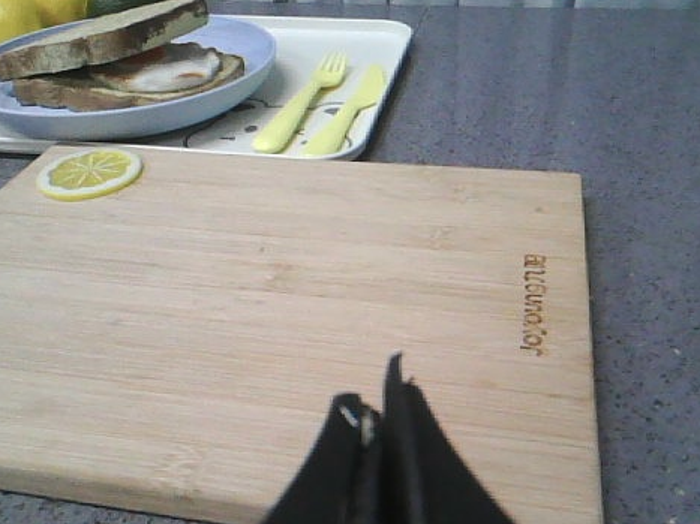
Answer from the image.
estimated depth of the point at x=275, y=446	27 cm
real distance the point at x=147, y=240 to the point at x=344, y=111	20 cm
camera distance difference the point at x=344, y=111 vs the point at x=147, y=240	14 cm
